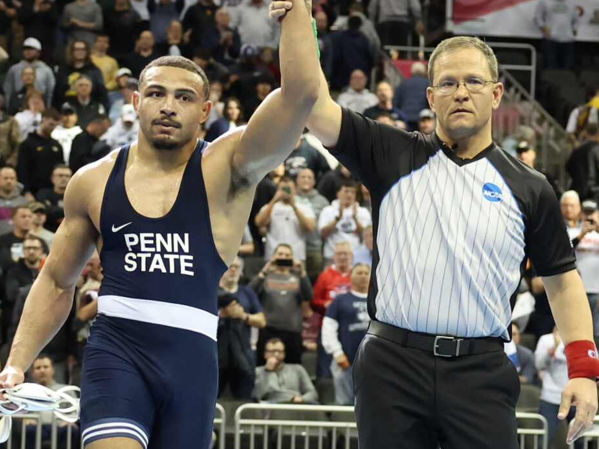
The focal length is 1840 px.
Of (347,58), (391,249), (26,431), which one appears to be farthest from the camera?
(347,58)

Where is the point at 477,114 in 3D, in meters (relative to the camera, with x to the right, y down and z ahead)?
(0.50, -0.31, 5.21)

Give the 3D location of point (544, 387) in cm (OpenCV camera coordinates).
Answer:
(190, 126, 1419)

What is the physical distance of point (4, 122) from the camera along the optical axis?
1698 cm

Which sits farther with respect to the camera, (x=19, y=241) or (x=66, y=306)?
(x=19, y=241)

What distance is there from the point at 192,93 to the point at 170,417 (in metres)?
0.96

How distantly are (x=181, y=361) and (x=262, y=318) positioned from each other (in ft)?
30.7

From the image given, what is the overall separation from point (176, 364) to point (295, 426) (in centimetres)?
857

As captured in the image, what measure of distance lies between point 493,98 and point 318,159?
12134 millimetres

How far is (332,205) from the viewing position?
52.7 ft

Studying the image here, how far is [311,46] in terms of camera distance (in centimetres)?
497

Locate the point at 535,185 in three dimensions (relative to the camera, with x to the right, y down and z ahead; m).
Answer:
(0.68, -0.11, 5.26)

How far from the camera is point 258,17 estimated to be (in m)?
20.3

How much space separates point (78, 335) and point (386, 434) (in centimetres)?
909

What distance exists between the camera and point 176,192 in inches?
210

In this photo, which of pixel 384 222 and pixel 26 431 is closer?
pixel 384 222

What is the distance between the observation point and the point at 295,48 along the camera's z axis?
4940mm

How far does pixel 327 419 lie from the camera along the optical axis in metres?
14.0

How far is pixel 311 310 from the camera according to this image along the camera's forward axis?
15168 mm

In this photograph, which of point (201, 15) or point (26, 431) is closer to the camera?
point (26, 431)

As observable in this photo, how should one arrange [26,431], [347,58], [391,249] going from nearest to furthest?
[391,249]
[26,431]
[347,58]

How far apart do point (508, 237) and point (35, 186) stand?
1151cm

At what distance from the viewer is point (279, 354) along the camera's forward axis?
46.8ft
